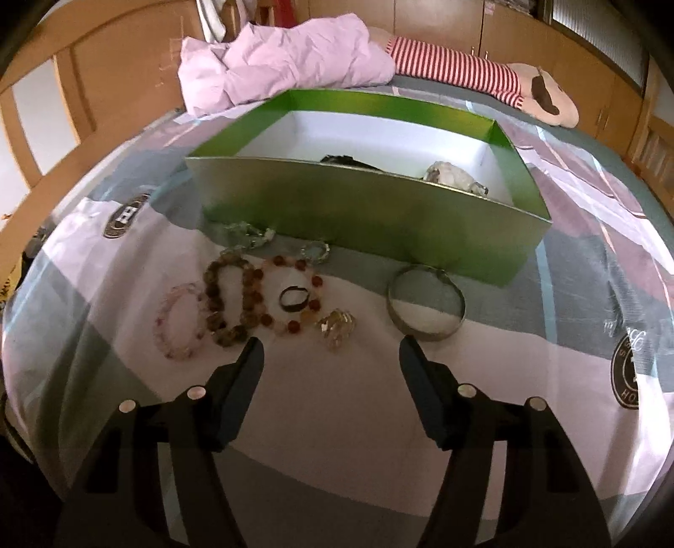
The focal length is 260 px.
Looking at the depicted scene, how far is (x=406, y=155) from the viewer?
0.288 m

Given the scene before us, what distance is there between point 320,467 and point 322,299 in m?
0.106

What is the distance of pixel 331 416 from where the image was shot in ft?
0.416

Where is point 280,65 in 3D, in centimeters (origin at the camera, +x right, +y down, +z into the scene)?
(-11.6, -46.4, 43.0)

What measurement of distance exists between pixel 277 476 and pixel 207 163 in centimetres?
21.3

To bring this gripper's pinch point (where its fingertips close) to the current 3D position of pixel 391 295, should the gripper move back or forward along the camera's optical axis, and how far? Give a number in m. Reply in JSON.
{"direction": "forward", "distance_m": 0.043}

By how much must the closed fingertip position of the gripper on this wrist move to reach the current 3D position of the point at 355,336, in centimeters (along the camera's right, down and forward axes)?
(1.3, 0.1, 2.6)

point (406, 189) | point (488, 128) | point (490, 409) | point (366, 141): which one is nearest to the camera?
point (490, 409)

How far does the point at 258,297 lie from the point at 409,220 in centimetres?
11.2

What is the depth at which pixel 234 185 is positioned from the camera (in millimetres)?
180

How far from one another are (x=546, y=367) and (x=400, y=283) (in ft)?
0.430

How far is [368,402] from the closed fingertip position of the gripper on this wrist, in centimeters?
3.9

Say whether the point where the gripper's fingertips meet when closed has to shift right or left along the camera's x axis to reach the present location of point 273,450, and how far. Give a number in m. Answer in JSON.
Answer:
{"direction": "left", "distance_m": 0.033}

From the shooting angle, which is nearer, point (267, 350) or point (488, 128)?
point (267, 350)

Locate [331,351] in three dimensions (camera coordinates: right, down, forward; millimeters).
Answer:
(-1, 46, 150)

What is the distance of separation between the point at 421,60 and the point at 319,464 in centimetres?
104.8

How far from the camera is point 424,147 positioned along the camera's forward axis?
11.37 inches

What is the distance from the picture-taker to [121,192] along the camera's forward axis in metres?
0.284

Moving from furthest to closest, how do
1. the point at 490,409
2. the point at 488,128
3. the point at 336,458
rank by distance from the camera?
the point at 488,128, the point at 336,458, the point at 490,409

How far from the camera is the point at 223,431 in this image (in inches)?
2.53

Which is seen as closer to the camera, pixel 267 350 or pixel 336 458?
pixel 336 458

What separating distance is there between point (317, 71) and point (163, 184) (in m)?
0.440

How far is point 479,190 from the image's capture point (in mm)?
210

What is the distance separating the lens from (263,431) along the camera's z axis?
0.398ft

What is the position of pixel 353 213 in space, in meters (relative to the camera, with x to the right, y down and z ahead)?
(0.013, -0.041, 0.169)

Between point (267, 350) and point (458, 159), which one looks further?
point (458, 159)

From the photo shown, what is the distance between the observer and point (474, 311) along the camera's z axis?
0.532ft
